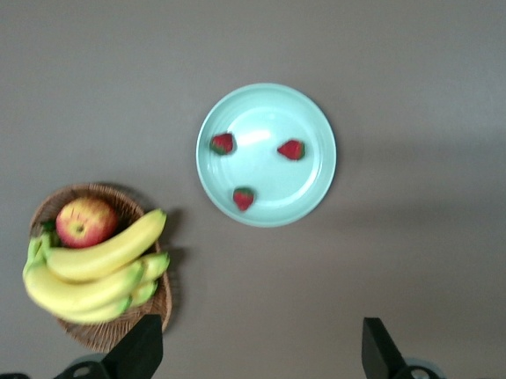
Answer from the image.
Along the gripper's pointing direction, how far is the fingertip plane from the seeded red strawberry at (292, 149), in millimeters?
322 mm or so.

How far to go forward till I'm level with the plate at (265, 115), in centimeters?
34.0 cm ahead.

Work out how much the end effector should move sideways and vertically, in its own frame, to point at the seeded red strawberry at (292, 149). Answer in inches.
It's 0.8 in right and 4.6 in up in the gripper's frame.

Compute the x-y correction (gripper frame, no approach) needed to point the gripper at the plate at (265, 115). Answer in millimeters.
To line the gripper up with the plate at (265, 115) in its own frame, it should move 18 mm left and 165 mm up.

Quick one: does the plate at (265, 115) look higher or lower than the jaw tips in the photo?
In the photo, the plate at (265, 115) appears higher than the jaw tips.

